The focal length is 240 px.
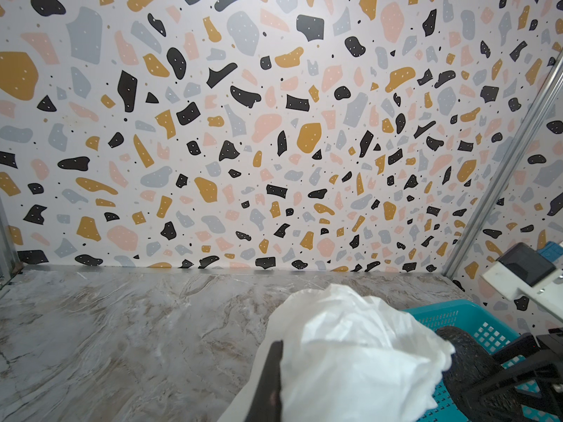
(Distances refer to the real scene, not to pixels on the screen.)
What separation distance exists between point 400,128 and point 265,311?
1.701 feet

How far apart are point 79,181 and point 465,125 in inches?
35.50

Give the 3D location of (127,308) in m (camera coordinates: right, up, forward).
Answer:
(-0.285, -0.170, 0.439)

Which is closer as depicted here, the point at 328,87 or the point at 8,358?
the point at 8,358

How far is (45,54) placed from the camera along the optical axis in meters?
0.388

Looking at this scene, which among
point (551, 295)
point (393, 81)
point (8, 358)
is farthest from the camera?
point (393, 81)

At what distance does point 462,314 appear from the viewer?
0.489 m

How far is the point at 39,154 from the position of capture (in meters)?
0.435

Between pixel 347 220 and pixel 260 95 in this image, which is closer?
pixel 260 95

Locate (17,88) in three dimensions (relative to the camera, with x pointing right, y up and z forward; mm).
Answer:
(-415, 181, 395)

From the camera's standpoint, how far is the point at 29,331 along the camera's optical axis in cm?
37.0

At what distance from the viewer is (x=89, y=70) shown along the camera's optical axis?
0.408 metres

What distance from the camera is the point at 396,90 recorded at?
1.802 feet

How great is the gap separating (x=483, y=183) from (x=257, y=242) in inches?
28.01

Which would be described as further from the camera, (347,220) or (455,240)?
(455,240)

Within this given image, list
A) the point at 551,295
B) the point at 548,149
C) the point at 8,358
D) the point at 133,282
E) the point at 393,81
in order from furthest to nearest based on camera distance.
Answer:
the point at 548,149, the point at 393,81, the point at 133,282, the point at 8,358, the point at 551,295

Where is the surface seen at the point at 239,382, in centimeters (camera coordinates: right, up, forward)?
(-6.6, -25.1, 36.1)

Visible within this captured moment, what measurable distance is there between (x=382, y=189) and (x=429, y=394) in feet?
2.059

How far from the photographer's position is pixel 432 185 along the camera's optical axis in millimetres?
679

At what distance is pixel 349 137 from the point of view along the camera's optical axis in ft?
1.858

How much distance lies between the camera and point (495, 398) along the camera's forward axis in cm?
20.9

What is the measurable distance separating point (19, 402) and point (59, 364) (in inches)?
1.96

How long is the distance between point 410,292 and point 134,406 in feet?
2.199
